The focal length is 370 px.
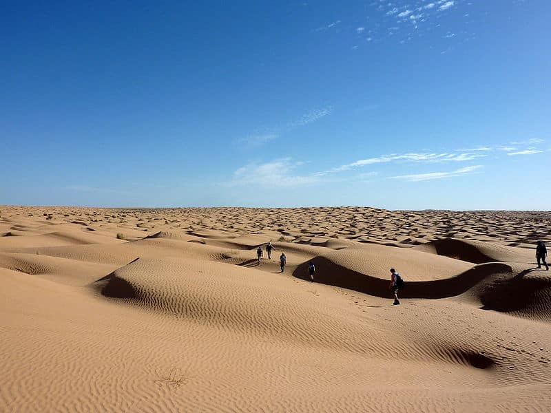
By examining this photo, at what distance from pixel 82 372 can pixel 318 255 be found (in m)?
17.9

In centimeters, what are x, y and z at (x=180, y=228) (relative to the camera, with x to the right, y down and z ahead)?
(-1128, 258, 4419)

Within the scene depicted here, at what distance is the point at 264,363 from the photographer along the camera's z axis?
789cm

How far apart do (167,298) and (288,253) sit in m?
14.7

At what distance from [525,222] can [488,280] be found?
45.8 metres

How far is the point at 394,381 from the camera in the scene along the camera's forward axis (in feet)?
24.7

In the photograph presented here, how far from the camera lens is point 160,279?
46.4 ft

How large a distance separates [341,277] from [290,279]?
287cm

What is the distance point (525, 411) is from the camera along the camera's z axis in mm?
5668

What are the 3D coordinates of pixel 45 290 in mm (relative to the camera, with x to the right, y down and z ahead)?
(-7930, 2880, 12773)

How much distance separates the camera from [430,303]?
1438 centimetres

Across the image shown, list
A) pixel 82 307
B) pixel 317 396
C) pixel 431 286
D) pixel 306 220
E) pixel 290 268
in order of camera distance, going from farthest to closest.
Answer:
1. pixel 306 220
2. pixel 290 268
3. pixel 431 286
4. pixel 82 307
5. pixel 317 396

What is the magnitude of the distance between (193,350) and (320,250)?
63.8ft

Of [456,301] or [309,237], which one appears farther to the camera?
[309,237]

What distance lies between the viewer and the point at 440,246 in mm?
28047

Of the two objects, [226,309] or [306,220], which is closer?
[226,309]

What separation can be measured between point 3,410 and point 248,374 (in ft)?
12.6

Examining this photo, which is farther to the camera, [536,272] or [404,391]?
[536,272]

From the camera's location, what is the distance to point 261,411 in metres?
5.62

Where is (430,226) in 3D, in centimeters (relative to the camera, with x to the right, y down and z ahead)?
(2095, 265, 5006)

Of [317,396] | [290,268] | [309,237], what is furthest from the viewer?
[309,237]

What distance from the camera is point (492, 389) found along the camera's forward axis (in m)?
6.98

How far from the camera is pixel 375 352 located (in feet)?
31.4
